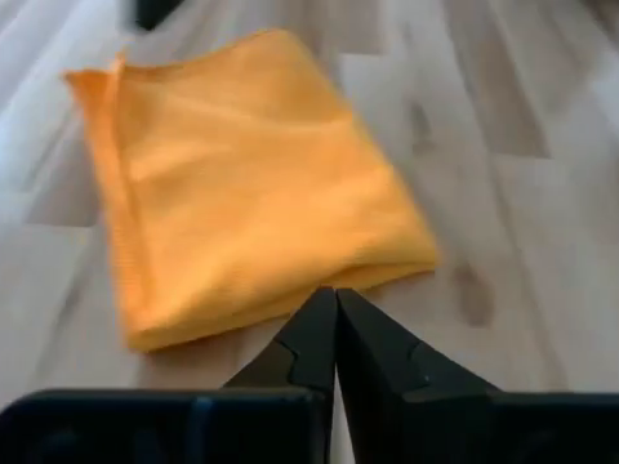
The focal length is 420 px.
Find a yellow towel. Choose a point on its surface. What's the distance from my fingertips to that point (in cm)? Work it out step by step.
Where the fingertips would meet: pixel (342, 308), depth ≈ 11.0 cm
Yellow towel: pixel (262, 212), depth ≈ 21.4 cm
Ahead = object depth - fingertip depth = 21.4 - 11.0 = 10.4 cm
Right of the fingertips ≈ -3.1 cm
Down from the fingertips ≈ -3.1 cm
Total distance = √(ahead² + right² + down²) = √(10.4² + (-3.1)² + (-3.1)²) = 11.3 cm
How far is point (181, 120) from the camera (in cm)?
25.4
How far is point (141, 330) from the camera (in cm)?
17.3
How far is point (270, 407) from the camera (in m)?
0.03
